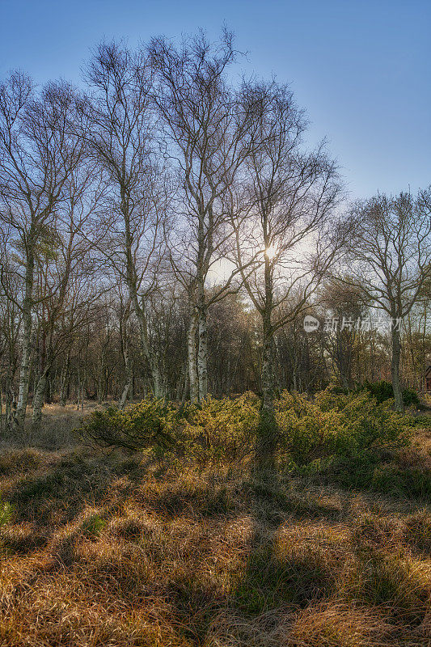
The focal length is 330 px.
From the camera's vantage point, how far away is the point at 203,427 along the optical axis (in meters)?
4.78

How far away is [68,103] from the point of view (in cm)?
877

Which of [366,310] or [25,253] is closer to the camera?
[25,253]

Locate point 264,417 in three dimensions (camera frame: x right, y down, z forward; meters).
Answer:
(0.86, 1.67, 5.83)

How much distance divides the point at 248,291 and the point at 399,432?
14.6 feet

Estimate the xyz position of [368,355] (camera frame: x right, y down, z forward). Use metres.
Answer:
(12.54, 2.62, 26.95)

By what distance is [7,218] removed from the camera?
9.00 metres

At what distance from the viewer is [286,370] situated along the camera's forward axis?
992 inches

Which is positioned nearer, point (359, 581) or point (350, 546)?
point (359, 581)

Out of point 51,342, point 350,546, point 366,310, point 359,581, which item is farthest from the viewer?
point 366,310

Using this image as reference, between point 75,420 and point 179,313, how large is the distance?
1121 cm

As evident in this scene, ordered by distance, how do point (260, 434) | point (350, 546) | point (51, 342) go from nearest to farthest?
point (350, 546) → point (260, 434) → point (51, 342)

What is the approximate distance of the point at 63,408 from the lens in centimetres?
1827

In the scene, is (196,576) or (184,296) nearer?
(196,576)

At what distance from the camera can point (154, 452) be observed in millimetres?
5020

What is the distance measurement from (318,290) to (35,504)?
12.7m

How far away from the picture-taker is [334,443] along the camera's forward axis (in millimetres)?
5320

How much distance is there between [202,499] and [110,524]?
1.06m

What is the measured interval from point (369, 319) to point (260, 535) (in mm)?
20893

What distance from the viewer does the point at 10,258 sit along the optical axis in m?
10.9

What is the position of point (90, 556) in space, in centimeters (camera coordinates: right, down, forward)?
(-107, 198, 279)

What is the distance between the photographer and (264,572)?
273cm

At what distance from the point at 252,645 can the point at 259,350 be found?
71.6 feet
